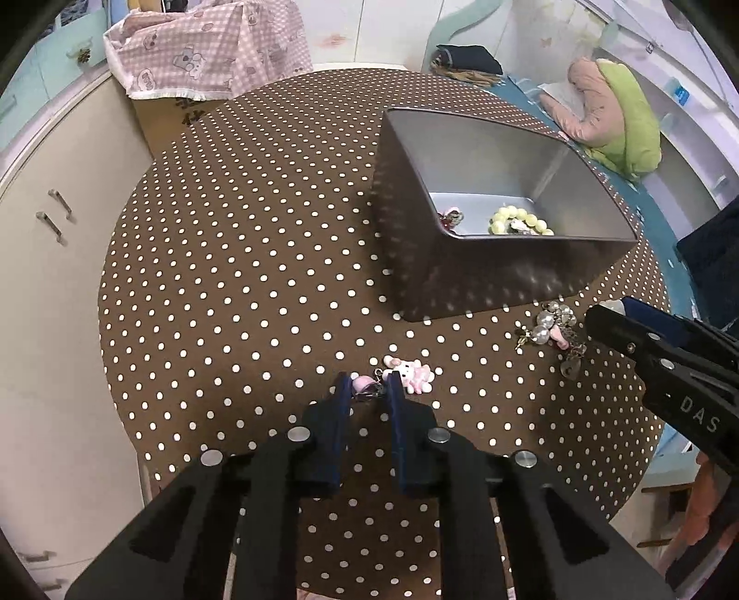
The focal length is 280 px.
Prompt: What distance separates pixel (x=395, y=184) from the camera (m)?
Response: 0.126 metres

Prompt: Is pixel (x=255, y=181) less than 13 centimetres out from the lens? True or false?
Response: false

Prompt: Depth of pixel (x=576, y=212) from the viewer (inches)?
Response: 6.3 inches

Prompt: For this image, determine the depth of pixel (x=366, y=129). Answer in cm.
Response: 22.5 centimetres

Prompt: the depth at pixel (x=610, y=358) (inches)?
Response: 6.0 inches

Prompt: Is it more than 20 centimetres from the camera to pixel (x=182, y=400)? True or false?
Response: false

